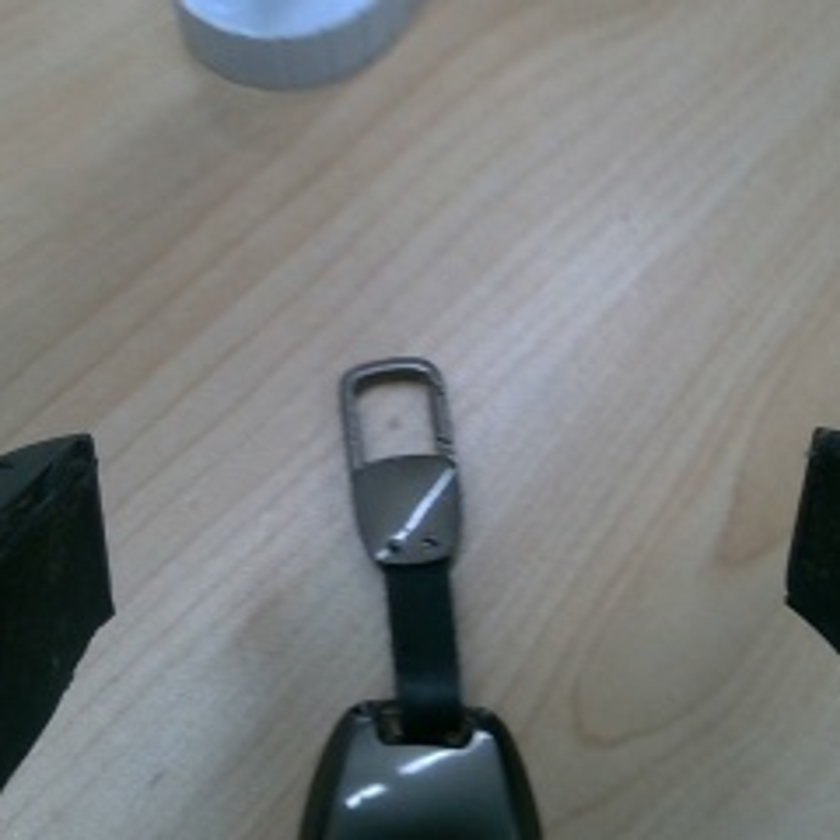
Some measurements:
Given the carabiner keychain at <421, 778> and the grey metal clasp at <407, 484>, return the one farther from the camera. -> the grey metal clasp
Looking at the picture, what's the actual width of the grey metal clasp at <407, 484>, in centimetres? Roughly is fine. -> around 2 centimetres
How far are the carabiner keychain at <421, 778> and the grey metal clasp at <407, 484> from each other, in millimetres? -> around 50 millimetres
